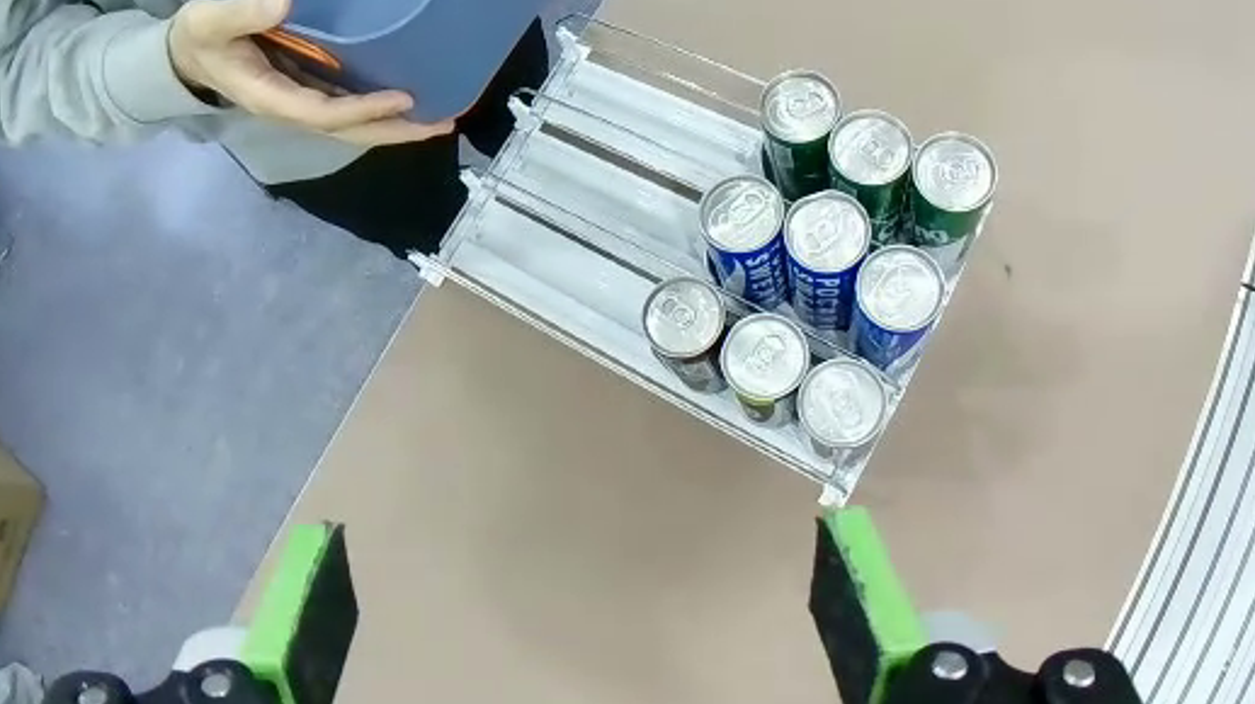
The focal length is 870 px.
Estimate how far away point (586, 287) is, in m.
0.67
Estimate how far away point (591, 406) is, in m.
0.64
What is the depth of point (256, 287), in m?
1.83
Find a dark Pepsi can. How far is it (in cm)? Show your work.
Position in the image: (826, 226)
Edges: (788, 252), (859, 268)
Span in pixels = sqrt((859 - 788)**2 + (268 - 252)**2) = 73 px
True span ~ 4.2 cm
Depth = focal length * true span / span in pixels = 870 * 4.2 / 73 = 50.1 cm
